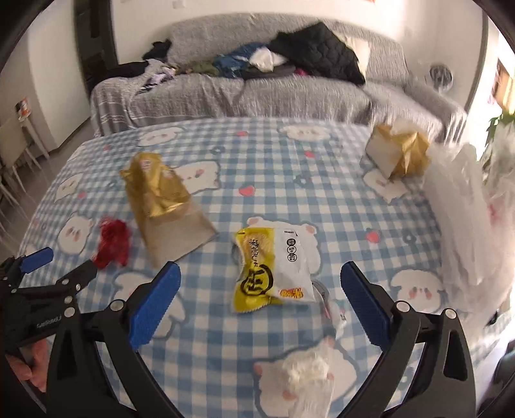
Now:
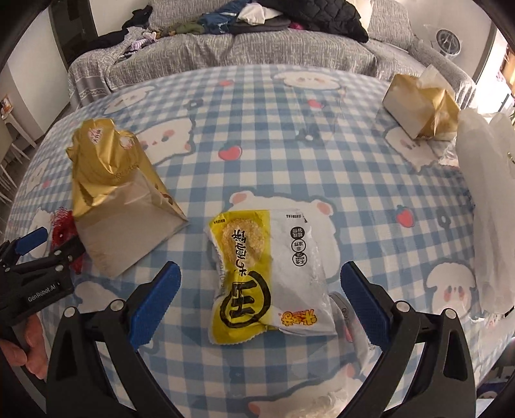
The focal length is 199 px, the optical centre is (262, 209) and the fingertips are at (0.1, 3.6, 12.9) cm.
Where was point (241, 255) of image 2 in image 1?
[255, 254]
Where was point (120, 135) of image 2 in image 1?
[163, 168]
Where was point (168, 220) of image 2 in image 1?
[203, 232]
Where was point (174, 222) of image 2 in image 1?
[208, 233]
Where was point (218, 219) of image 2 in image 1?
[240, 232]
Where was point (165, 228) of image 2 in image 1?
[201, 237]
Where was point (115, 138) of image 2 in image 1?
[160, 170]
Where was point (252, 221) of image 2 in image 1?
[263, 234]
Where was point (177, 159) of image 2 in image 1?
[208, 191]
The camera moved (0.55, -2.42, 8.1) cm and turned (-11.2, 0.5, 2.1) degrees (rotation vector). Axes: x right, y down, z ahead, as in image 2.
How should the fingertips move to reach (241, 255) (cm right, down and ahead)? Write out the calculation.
In image 1: (255, 254)
Lens distortion: small
Corrected for the turn = (255, 254) rotated by (11.2, -0.5, -2.1) degrees = (254, 215)
Disparity in y = 215 − 255 = -40 px
Pixels from centre = 215 − 209 = 6 px
Depth = (focal length × move down − pixels from centre × move ahead) ÷ disparity = (199 × (-2.42) − 6 × 8.1) ÷ (-40) = (-481.58 − 48.6) ÷ (-40) = -530.18 ÷ (-40) = 13.3 cm
Right of the camera = (x − centre x) × depth ÷ focal length = (241 − 262) × 13.3 ÷ 199 = -1.4 cm
Down from the camera = (y − centre y) × depth ÷ focal length = (255 − 209) × 13.3 ÷ 199 = 3.1 cm
Offset = (right, down, depth) − fingertips = (-1.4, 3.1, 13.3) − (0.1, 3.6, 12.9) = (-1.5, -0.5, 0.4) cm
Would closing now pinch that exact spot? yes
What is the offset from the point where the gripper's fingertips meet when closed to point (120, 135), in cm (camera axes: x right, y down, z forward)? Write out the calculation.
In image 1: (163, 168)
Lens distortion: too large to triangulate
Depth by eye ≈ 17.7 cm
Right of the camera ≈ -16.7 cm
Down from the camera ≈ -8.6 cm
Offset = (right, down, depth) − fingertips = (-16.7, -8.6, 17.7) − (0.1, 3.6, 12.9) = (-16.8, -12.2, 4.8) cm
Would closing now pinch that exact spot? no
